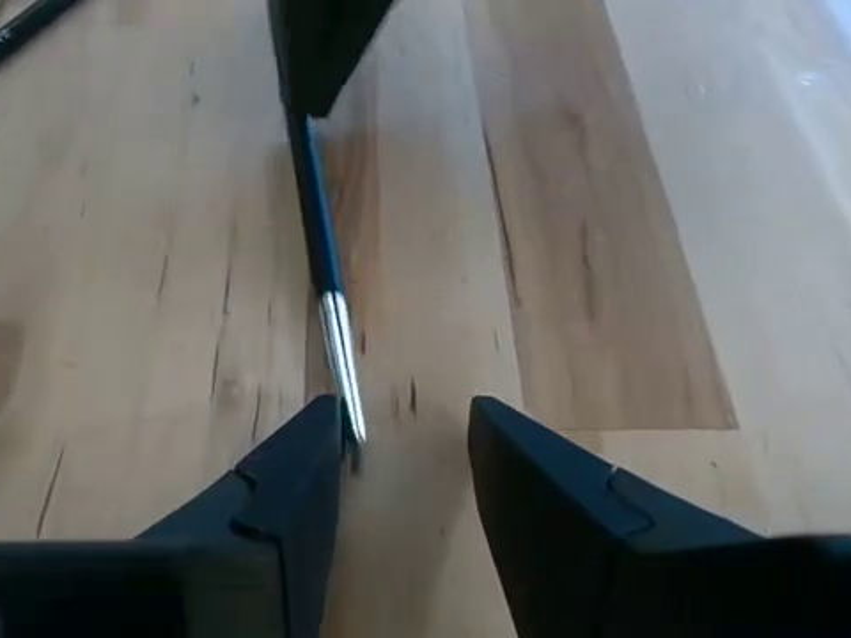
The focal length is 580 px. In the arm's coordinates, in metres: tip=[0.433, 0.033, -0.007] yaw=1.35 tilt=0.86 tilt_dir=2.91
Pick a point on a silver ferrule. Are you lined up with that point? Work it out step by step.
Silver ferrule: pixel (337, 362)
Going straight down, the gripper lands at: (411, 422)
Offset right in the picture: about -0.014 m
Offset up in the picture: about 0.012 m
Picture right, in the arm's axes = (cos(yaw), sin(yaw)) = (cos(1.35), sin(1.35)) = (0.219, 0.976)
Picture up, in the arm's axes = (-sin(yaw), cos(yaw)) = (-0.976, 0.219)
Move = offset right * picture right + offset up * picture up = -0.014 * (0.219, 0.976) + 0.012 * (-0.976, 0.219) = (-0.015, -0.011) m
Goal = tip + move = (0.433, 0.033) + (-0.015, -0.011) = (0.418, 0.022) m
Distance to move = sqrt((-0.015)^2 + (-0.011)^2) = 0.019 m
Lined up (within 0.02 m)? 0.019 < 0.02, so yes
